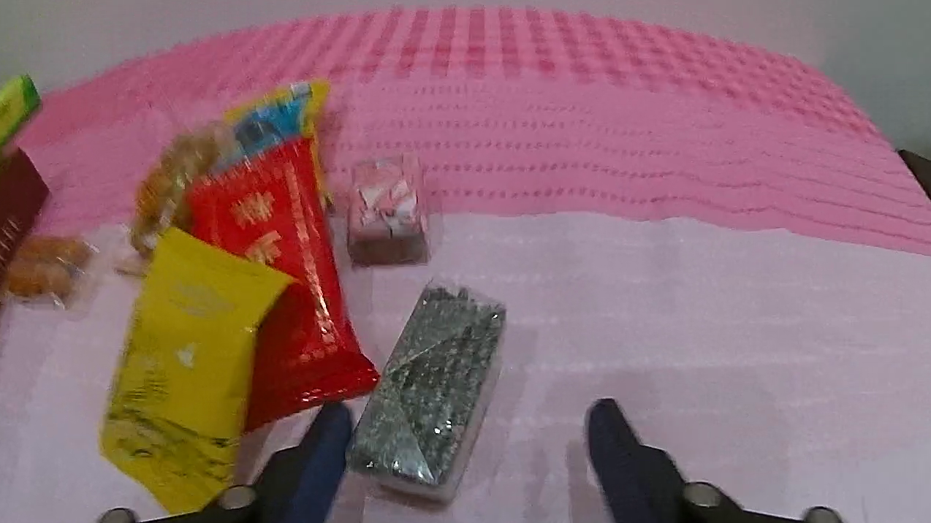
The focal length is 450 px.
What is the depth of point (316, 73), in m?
0.298
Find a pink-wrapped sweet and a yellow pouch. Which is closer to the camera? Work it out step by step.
Pink-wrapped sweet: pixel (386, 198), depth ≈ 18.0 cm
Yellow pouch: pixel (180, 396), depth ≈ 12.0 cm
Compare the depths: 12.0 < 18.0
Answer: yellow pouch
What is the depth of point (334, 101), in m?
0.269
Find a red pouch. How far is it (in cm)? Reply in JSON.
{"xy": [261, 212], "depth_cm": 15.8}
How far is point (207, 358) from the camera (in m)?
0.122
